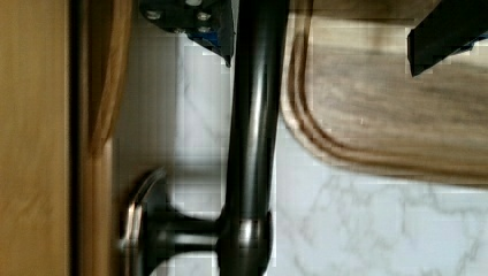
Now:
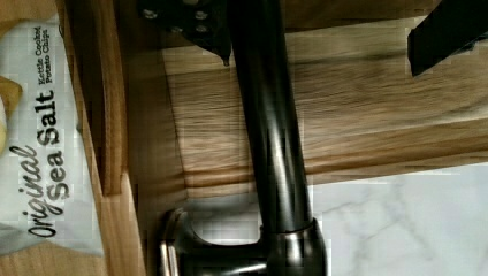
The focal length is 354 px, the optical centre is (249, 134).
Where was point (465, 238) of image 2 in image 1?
out of view
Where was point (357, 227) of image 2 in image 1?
[473, 229]
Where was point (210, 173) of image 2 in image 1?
[364, 151]
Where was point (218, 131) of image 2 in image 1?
[384, 115]
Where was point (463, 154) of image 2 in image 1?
out of view
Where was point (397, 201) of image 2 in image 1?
out of view
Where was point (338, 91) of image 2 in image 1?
out of view
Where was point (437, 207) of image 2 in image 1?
out of view
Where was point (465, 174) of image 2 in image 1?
out of view
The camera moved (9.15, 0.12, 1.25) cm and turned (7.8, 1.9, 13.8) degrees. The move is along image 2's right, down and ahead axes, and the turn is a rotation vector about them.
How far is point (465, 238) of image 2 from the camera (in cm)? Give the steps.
Match in image 1: out of view, so can't triangulate
Estimated depth ≈ 23.1 cm
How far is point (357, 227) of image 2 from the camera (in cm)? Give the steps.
Match in image 1: (473, 229)
Lens distortion: small
Corrected for the turn = (473, 229) rotated by (-7.8, -1.9, -13.8) degrees = (487, 223)
Disparity in x = 487 - 357 = 130 px
Pixels from centre = 487 - 249 = 238 px
Depth = (focal length · move right - pixels from centre · move ahead) / disparity = (354 · 9.15 - 238 · 1.25) / 130 = (3239.1 - 297.5) / 130 = 2941.6 / 130 = 22.6 cm
